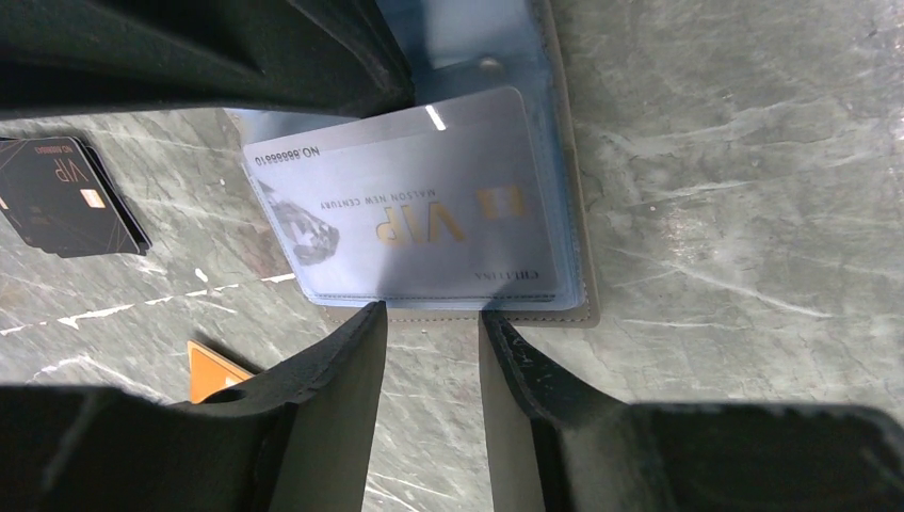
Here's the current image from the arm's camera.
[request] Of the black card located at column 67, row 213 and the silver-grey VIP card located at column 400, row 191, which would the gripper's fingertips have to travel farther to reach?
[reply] the black card
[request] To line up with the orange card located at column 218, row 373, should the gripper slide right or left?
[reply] left
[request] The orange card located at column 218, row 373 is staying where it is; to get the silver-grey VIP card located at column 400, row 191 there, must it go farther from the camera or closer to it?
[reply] farther
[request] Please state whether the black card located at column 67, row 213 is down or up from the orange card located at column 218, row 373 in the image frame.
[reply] up
